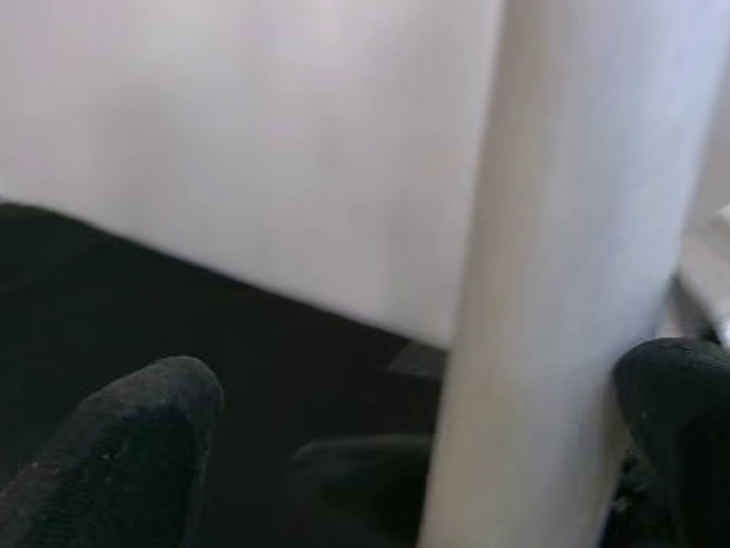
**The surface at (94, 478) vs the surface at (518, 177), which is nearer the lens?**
The surface at (94, 478).

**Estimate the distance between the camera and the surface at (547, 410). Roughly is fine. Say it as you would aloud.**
Four inches.

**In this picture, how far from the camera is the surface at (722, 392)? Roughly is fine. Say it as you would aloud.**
Three inches.

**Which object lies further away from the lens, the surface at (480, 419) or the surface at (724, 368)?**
The surface at (480, 419).

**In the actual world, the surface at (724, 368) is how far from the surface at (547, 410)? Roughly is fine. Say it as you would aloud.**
One inch.

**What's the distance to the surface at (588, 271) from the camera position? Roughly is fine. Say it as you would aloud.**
Four inches.

